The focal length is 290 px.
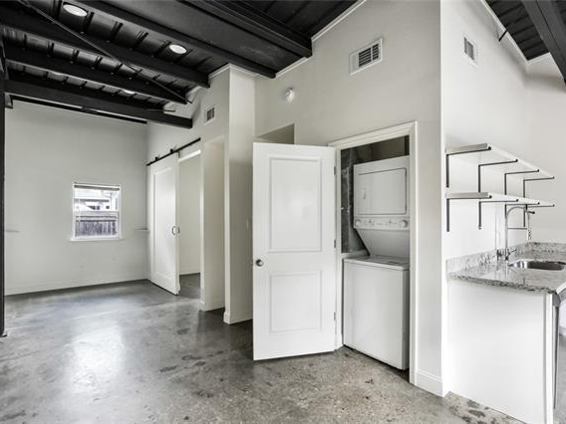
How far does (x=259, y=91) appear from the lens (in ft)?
12.7

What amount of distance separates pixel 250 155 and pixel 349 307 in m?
2.30

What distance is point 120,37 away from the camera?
3.25m

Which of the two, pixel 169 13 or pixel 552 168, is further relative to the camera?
pixel 552 168

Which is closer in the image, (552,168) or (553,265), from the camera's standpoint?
(553,265)

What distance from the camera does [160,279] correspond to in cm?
577

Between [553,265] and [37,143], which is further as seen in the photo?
[37,143]

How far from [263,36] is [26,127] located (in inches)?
205

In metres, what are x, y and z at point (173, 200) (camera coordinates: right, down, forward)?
(-1.91, -0.20, 5.13)

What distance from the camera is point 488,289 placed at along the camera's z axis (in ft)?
6.64

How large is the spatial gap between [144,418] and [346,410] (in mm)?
1382

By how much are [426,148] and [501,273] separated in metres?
1.15

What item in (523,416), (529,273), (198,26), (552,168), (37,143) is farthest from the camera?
(37,143)

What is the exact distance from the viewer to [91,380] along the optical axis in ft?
8.15

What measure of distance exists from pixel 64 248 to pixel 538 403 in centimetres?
709

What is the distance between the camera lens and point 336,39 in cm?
287

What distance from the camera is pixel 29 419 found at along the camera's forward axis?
2.02 m

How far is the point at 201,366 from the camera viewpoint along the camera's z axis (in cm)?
267

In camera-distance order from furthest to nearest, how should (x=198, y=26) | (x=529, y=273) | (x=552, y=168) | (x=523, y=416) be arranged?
(x=552, y=168) → (x=198, y=26) → (x=529, y=273) → (x=523, y=416)

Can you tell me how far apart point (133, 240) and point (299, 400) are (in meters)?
5.53

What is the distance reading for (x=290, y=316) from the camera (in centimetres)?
283

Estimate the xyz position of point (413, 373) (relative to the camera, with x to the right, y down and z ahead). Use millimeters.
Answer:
(1045, 1299, 2276)

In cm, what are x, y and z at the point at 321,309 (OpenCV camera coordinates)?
(39, 98, 288)
